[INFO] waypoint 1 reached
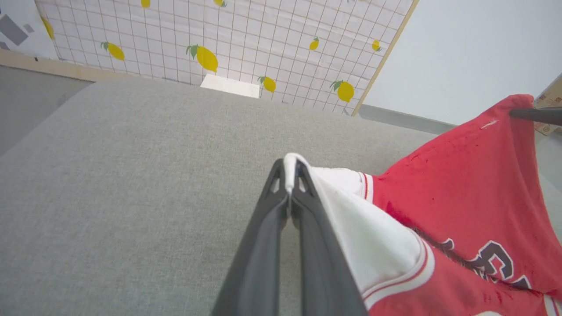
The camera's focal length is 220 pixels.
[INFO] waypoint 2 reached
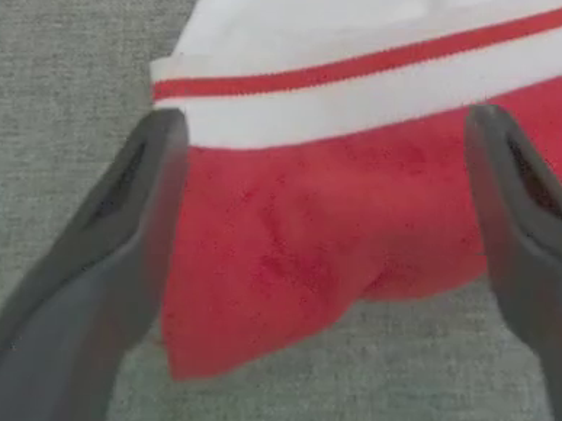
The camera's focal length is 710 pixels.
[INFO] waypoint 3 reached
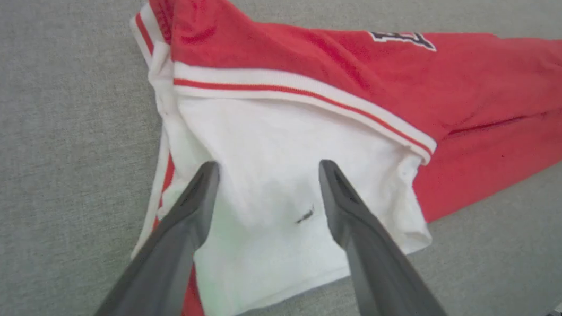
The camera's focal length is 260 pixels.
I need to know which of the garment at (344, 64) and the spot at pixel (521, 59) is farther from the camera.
The spot at pixel (521, 59)

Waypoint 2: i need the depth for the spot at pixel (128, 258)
0.084 metres

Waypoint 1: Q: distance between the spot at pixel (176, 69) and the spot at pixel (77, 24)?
0.353 metres

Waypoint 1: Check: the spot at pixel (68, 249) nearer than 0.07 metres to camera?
No

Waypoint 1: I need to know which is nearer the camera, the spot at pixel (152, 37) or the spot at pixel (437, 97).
The spot at pixel (152, 37)

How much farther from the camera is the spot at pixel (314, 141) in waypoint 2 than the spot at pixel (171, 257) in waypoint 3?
0.072 metres

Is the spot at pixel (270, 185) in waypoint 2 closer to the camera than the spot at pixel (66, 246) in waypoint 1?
Yes

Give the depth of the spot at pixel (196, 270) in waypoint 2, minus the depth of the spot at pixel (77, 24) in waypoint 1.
-0.577 metres

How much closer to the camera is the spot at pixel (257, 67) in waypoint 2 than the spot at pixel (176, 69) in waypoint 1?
0.702 metres

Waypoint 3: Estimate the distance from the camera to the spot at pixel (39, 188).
0.115 metres

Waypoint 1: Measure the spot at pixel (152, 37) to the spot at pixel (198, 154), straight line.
0.736 metres

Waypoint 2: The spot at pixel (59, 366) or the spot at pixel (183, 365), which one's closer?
The spot at pixel (59, 366)

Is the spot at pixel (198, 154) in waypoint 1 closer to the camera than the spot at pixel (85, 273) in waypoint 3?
No

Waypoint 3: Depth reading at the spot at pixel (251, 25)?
0.139 metres

